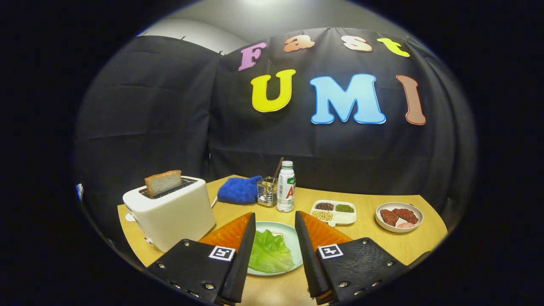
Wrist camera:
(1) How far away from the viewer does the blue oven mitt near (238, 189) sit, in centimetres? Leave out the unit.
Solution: 52.9
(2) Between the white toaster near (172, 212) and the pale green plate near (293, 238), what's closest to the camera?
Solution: white toaster
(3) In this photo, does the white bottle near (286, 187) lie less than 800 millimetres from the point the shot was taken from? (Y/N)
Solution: Y
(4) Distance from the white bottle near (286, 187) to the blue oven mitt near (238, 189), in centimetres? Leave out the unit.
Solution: 20.0
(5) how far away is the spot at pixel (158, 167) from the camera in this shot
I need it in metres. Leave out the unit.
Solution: 0.708
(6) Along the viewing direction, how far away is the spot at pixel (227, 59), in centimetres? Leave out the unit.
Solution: 91.8
